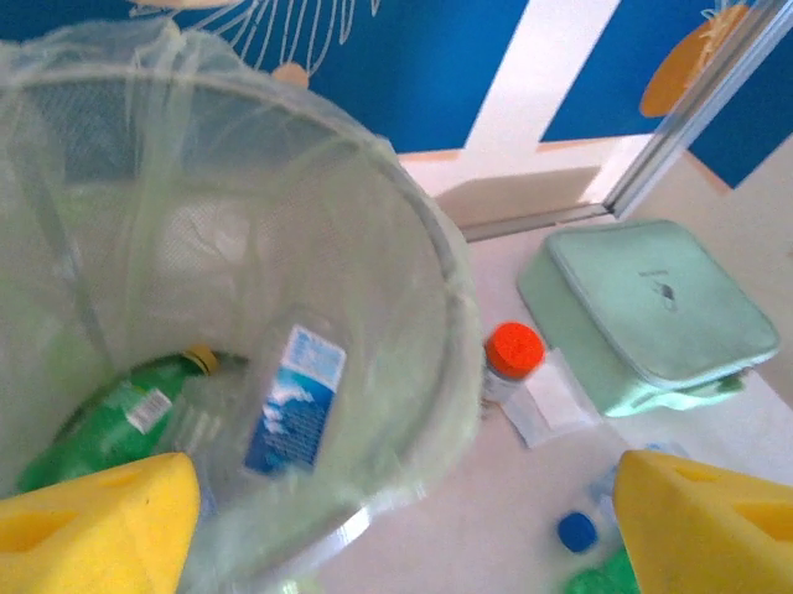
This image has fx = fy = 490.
[request] If I wanted my jaws lined up with the orange-capped jar, how far would I slide sideways? Report lengths in inches. Format: JSON Count left as positive.
[reply] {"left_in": -4.0}
[request] would 7 inches of forward travel leave the gripper short of the orange-capped jar
Format: JSON
[reply] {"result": true}
